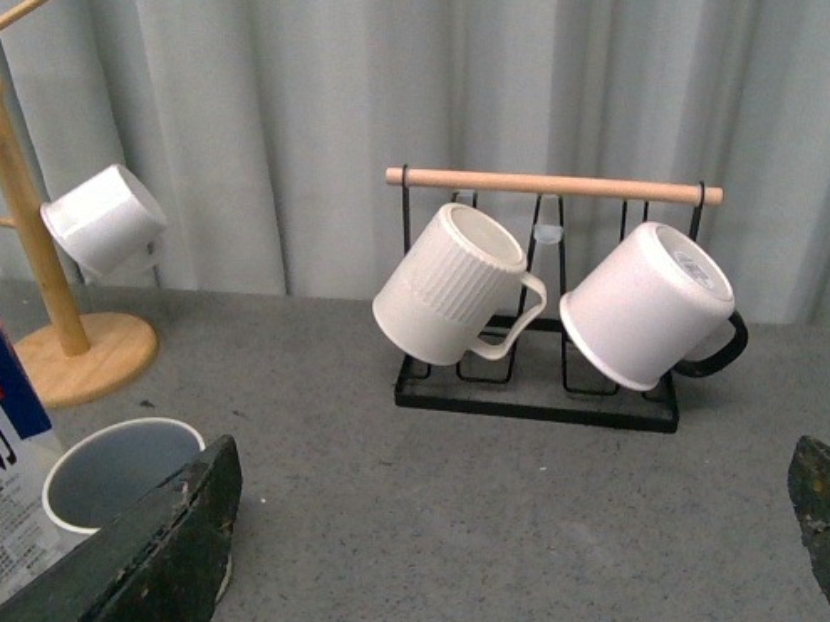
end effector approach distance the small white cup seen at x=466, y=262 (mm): 331
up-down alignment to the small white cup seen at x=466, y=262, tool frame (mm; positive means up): -133
